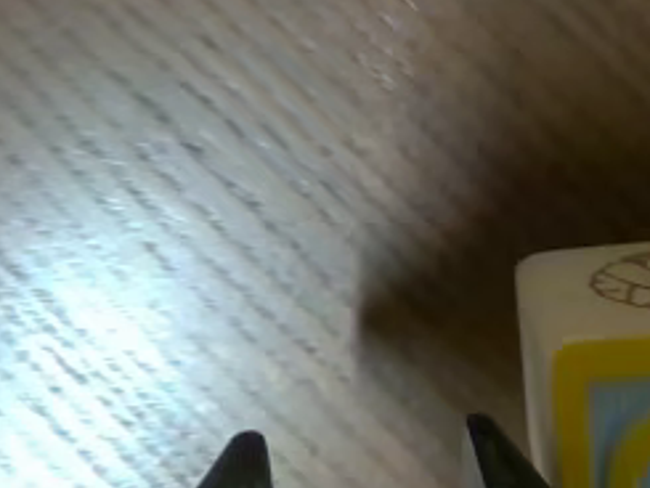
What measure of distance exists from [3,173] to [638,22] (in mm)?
86

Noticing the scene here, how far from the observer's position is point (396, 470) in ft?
0.405

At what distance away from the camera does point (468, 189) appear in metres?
0.112

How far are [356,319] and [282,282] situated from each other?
0.44 inches

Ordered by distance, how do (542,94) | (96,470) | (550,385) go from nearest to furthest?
1. (550,385)
2. (542,94)
3. (96,470)

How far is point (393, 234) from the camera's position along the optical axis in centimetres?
11.5

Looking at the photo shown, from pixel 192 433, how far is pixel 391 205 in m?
0.044

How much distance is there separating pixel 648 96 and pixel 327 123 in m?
0.041

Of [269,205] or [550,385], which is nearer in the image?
[550,385]

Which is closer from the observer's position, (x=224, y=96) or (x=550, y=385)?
(x=550, y=385)

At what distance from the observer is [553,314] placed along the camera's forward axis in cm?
9.2

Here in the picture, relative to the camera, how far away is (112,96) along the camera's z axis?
0.114m

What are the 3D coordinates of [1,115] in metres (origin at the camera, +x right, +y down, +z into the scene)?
(-0.044, -0.018, 0.116)

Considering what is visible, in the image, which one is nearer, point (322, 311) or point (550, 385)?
point (550, 385)

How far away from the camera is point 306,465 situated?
0.125m

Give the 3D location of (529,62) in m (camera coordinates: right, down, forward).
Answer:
(0.026, -0.023, 0.107)

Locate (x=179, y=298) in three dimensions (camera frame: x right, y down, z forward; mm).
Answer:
(-20, 7, 120)

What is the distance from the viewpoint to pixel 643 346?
8.3 centimetres

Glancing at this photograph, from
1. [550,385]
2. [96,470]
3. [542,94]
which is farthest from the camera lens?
[96,470]

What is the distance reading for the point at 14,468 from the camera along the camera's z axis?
130mm

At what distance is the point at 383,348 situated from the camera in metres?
0.119

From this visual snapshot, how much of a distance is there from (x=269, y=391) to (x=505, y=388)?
33mm

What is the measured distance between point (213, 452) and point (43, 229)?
0.040 m
